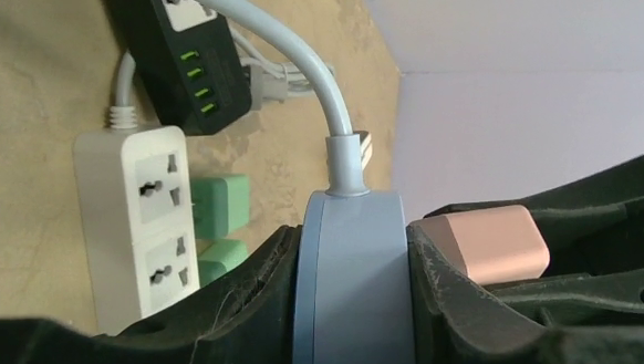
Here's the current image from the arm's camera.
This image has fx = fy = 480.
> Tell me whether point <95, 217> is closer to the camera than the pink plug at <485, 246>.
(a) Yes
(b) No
(b)
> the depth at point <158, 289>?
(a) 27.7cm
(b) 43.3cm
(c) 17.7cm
(a)
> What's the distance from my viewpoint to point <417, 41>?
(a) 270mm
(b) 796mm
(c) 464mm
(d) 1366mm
(b)
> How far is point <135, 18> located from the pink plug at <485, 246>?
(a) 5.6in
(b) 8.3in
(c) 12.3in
(b)
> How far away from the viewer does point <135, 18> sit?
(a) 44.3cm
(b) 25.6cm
(b)
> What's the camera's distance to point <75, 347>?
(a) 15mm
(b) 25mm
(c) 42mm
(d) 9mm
(c)
